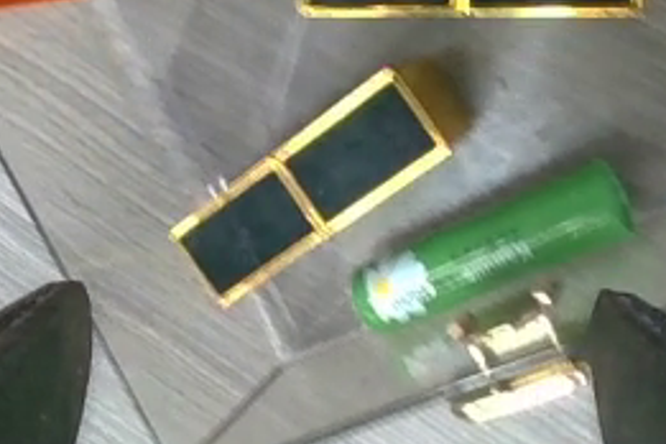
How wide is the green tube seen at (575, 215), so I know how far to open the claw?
1.7 cm.

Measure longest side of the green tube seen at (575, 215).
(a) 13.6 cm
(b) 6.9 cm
b

